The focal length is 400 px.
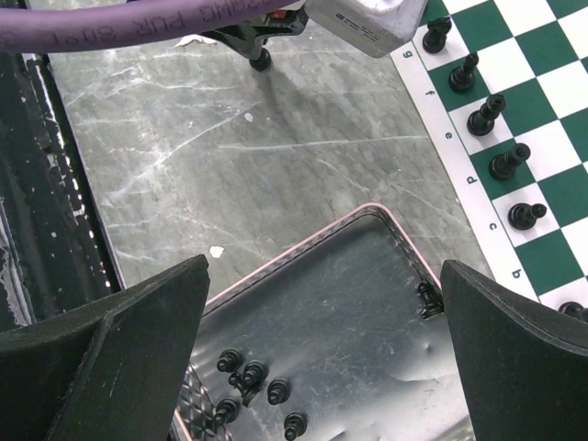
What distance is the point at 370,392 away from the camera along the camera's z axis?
10.55 inches

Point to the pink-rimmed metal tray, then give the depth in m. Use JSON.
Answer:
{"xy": [309, 253], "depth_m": 0.288}

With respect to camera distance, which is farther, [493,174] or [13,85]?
[13,85]

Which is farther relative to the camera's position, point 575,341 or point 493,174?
point 493,174

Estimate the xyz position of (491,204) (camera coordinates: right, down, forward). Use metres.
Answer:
(0.143, -0.012, 0.275)

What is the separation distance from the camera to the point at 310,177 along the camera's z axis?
30.1 cm

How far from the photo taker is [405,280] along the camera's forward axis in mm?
275

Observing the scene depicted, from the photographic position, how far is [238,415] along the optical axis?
27.9 centimetres

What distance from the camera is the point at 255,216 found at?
304 mm

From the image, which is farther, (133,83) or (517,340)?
(133,83)

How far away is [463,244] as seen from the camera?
27.5 cm

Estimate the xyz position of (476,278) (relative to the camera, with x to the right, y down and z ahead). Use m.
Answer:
(0.053, 0.017, 0.111)

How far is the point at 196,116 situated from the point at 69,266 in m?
0.149

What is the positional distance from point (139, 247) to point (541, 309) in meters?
0.285

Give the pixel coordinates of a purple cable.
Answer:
(125, 22)

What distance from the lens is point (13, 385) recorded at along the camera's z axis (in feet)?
0.216

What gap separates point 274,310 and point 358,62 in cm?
20.1

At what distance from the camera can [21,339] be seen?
8.0 cm

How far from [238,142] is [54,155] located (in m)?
0.149
